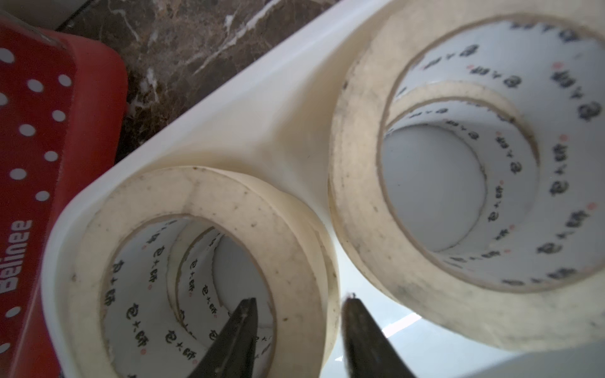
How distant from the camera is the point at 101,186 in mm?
96

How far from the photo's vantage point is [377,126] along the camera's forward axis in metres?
0.071

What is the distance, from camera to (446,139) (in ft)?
0.430

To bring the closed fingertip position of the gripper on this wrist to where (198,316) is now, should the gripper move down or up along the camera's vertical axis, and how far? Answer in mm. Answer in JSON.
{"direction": "down", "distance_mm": 25}

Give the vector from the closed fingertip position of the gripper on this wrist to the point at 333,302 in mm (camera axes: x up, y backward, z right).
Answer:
(-4, -13, 17)

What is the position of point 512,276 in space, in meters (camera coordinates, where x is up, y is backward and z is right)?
(-0.027, -0.070, 0.070)

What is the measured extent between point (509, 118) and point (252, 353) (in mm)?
148

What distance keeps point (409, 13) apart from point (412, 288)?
8.3cm

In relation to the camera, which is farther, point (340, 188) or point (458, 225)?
point (458, 225)

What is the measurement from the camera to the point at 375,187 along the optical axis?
7.0 cm

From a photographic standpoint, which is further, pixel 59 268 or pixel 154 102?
pixel 154 102

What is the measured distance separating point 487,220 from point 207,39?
223 millimetres

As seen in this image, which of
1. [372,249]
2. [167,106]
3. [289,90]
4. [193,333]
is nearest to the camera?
[372,249]

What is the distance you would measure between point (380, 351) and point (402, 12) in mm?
100

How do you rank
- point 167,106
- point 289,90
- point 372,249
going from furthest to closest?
point 167,106 > point 289,90 > point 372,249

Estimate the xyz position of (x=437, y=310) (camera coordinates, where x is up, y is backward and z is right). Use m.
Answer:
(-0.036, -0.067, 0.044)

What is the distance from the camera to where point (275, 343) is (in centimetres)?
7.9

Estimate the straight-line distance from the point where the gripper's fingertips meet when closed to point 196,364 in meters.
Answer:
0.068

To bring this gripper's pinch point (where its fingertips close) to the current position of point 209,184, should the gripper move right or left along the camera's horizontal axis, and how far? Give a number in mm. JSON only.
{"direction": "left", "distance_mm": 36}

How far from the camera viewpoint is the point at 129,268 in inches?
3.95

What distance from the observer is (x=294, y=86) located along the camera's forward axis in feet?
0.308

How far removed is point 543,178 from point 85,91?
0.258 meters

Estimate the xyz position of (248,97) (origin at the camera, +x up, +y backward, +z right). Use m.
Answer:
(0.035, -0.088, -0.022)

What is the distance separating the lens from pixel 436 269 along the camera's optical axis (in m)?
0.067

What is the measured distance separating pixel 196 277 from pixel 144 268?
0.037 metres

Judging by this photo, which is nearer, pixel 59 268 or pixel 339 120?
pixel 339 120

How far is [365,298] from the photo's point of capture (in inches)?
5.72
